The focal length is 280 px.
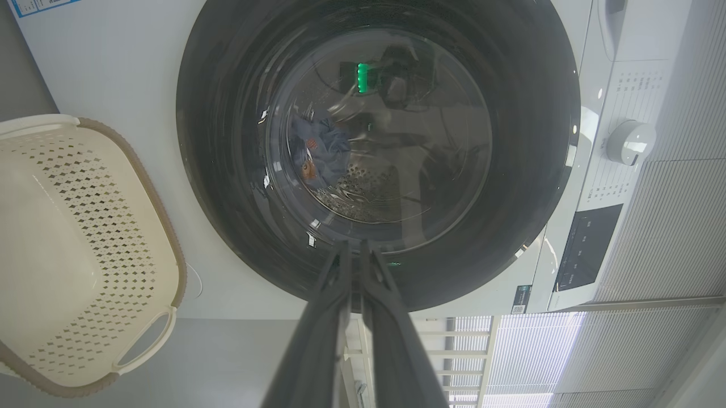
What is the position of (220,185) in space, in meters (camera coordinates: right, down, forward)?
(-0.197, -0.044, 0.381)

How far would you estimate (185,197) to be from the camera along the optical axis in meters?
0.44

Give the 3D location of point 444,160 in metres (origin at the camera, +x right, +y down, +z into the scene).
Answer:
(0.117, -0.080, 0.396)

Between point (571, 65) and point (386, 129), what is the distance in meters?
0.22

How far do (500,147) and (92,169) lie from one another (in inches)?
22.94

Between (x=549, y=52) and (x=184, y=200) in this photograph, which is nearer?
(x=549, y=52)

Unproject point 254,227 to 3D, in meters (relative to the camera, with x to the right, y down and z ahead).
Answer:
(-0.159, 0.016, 0.405)

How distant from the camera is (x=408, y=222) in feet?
1.43

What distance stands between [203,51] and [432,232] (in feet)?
1.28

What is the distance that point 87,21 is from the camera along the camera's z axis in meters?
0.34

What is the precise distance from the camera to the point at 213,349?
801mm

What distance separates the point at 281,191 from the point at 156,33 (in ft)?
0.85

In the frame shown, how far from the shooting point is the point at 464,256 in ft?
1.34

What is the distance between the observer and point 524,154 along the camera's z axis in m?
0.34

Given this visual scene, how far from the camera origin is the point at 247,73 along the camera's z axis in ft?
1.14

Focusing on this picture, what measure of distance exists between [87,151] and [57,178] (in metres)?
0.07

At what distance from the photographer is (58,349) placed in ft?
1.02

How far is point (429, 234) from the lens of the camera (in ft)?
1.40

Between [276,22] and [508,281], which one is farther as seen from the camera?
[508,281]

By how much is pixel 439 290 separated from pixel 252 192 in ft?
1.04

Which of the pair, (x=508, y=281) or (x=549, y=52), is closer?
(x=549, y=52)
